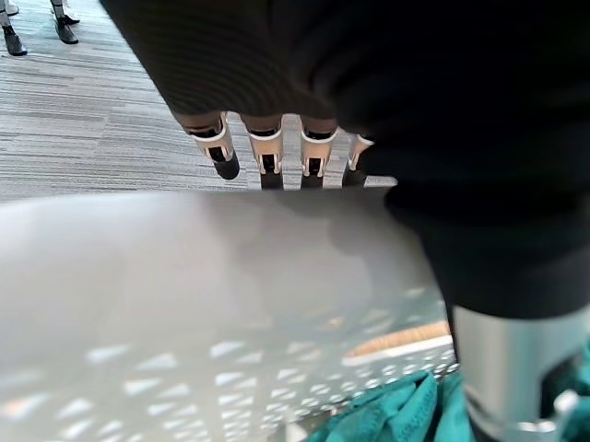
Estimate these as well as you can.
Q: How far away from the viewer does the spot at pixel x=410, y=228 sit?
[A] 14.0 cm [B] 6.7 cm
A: [B]
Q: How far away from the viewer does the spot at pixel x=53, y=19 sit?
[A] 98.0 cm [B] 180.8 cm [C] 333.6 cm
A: [A]
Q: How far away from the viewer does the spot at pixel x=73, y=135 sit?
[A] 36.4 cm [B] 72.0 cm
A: [B]
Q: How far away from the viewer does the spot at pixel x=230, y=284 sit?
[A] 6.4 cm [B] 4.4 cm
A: [A]
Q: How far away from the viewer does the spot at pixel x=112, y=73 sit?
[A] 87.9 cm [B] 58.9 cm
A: [A]
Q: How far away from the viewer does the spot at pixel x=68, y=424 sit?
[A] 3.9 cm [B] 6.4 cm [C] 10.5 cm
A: [B]
